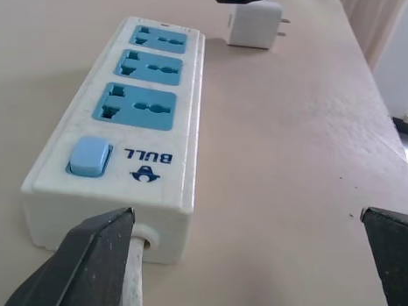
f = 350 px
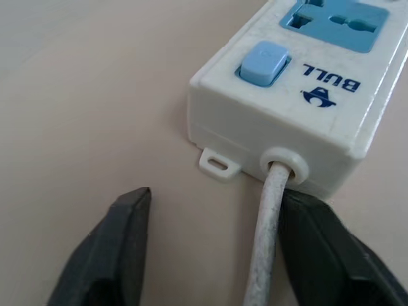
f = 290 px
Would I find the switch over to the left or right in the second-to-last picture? left
